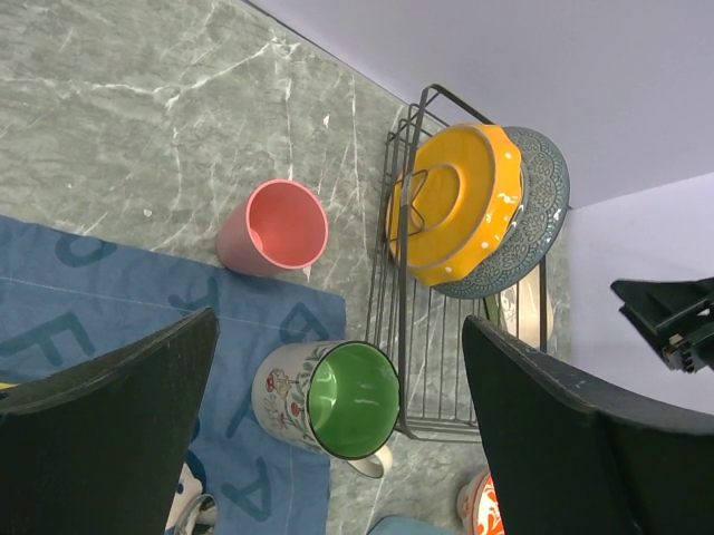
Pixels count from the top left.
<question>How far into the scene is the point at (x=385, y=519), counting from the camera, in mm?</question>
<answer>about 506 mm</answer>
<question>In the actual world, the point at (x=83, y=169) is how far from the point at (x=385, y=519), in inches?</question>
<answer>about 19.1 in</answer>
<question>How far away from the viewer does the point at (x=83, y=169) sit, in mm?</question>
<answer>about 376 mm</answer>
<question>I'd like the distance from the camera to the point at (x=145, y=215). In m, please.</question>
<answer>about 0.401 m</answer>
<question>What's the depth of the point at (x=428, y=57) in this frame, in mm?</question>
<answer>about 580 mm</answer>
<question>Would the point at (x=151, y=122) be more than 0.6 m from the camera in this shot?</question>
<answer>no</answer>
